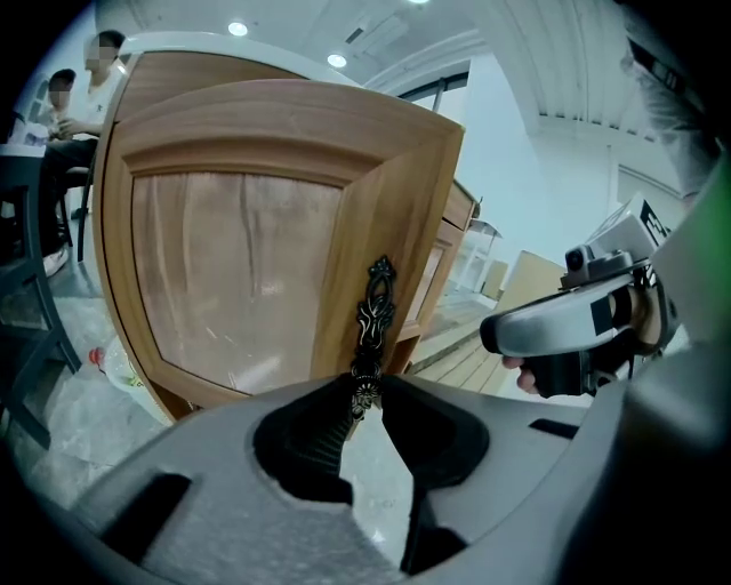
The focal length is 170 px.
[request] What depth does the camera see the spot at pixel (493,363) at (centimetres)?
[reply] The distance from the camera to the spot at pixel (493,363) is 90.5 cm.
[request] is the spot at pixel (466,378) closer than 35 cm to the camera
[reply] nope
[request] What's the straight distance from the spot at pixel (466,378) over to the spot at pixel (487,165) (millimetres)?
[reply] The distance from the spot at pixel (466,378) to the spot at pixel (487,165) is 2768 mm.
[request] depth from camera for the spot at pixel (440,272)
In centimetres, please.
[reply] The depth of the spot at pixel (440,272) is 36.4 cm.
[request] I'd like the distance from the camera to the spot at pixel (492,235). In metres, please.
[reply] The camera sees the spot at pixel (492,235) at a depth of 1.700 m.
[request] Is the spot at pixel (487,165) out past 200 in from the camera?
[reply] nope
